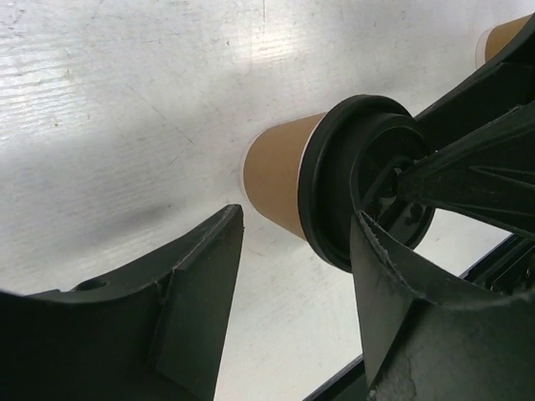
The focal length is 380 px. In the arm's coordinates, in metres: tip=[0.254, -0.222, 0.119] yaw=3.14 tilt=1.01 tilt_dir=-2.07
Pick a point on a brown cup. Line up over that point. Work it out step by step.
Brown cup: pixel (272, 161)
Going straight down, the gripper lands at: (199, 194)
Error right in the picture ≈ 0.021 m
Error up in the picture ≈ 0.021 m
Picture right, in the arm's axes = (cos(yaw), sin(yaw)) = (cos(3.14), sin(3.14)) = (-1.000, 0.002)
Picture up, in the arm's axes = (-sin(yaw), cos(yaw)) = (-0.002, -1.000)
Move = error right × picture right + error up × picture up = 0.021 × (-1.000, 0.002) + 0.021 × (-0.002, -1.000) = (-0.021, -0.021) m
Goal = tip + move = (0.254, -0.222) + (-0.021, -0.021) = (0.233, -0.243) m
Length of the move = √((-0.021)² + (-0.021)²) = 0.030 m
Lined up already (within 0.02 m)? 0.030 ≥ 0.02, so no
